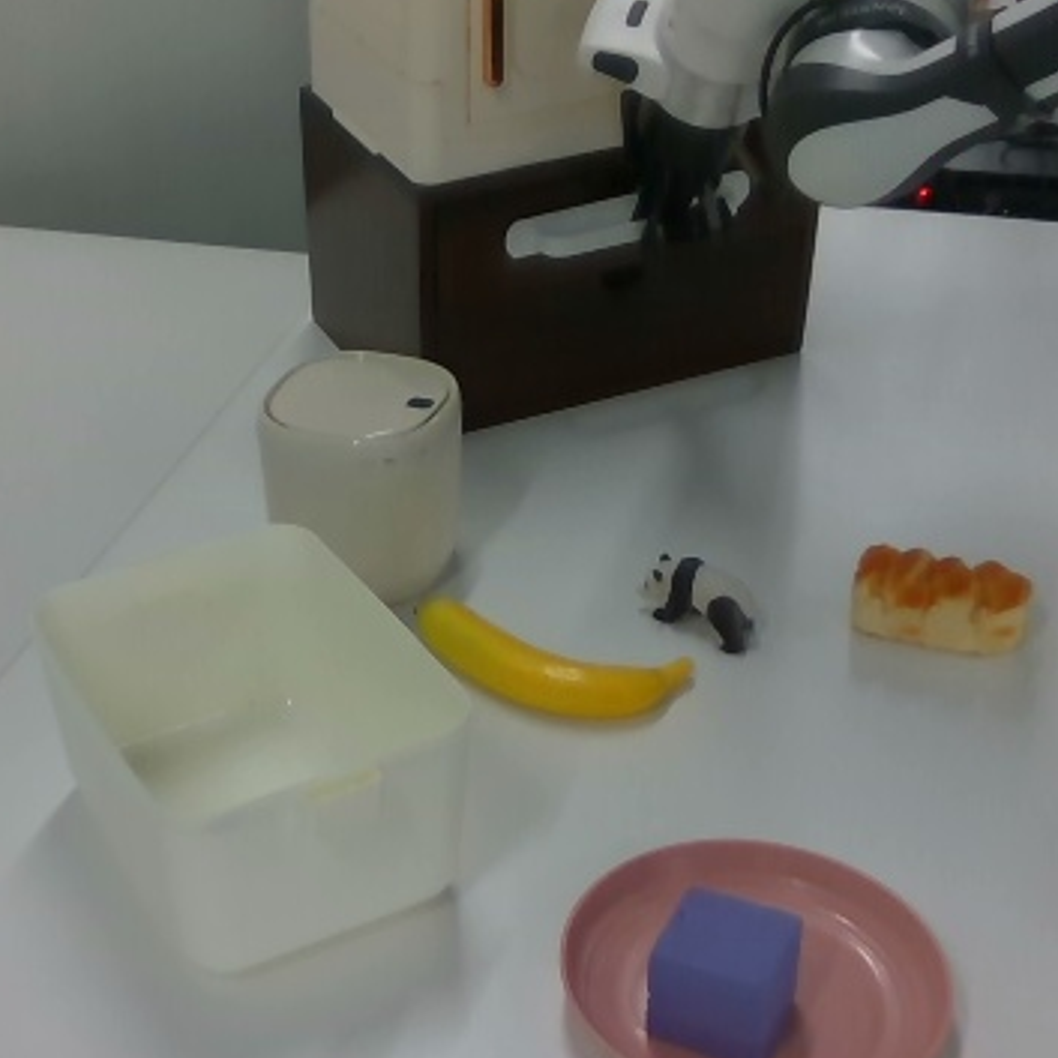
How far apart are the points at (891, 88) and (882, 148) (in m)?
0.035
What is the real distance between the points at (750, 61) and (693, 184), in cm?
13.9
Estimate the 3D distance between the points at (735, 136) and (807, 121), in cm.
18.3
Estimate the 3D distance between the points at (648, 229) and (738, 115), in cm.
18.2
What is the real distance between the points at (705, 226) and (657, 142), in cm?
7.3
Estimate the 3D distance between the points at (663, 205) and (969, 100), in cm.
33.4
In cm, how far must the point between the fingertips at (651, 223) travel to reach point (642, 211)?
1.5
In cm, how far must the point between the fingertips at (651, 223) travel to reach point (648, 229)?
2.3
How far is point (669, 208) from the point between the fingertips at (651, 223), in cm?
5.4
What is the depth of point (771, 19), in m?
1.104
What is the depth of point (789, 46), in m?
1.151
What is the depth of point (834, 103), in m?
1.050
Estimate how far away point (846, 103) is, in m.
1.046
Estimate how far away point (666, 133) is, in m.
1.239
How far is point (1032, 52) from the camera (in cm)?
97.9
